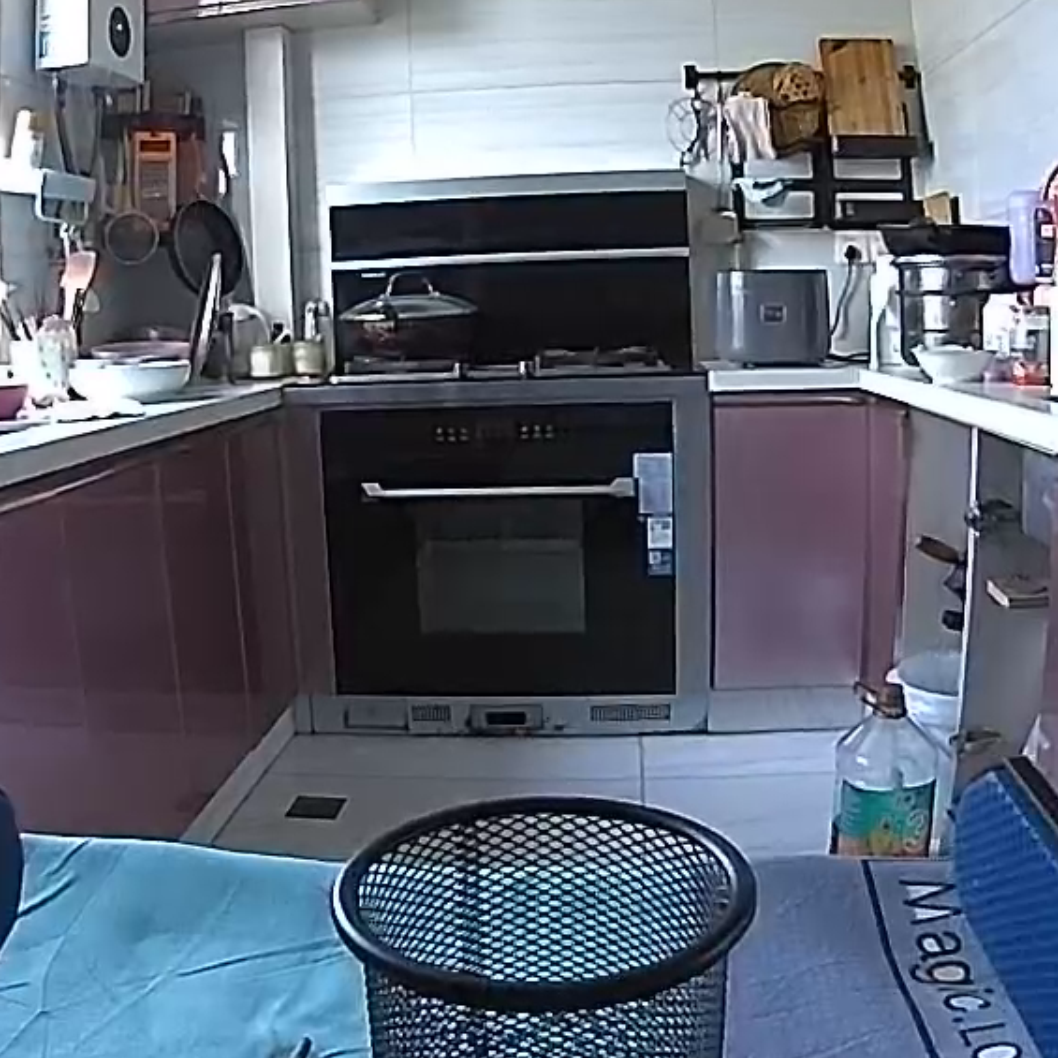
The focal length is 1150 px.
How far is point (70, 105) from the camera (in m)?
2.391
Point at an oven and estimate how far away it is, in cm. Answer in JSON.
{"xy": [521, 530], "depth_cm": 233.0}
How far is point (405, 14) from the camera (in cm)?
272.4
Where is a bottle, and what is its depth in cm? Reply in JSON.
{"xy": [884, 809], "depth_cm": 159.9}
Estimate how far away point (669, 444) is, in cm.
226.2
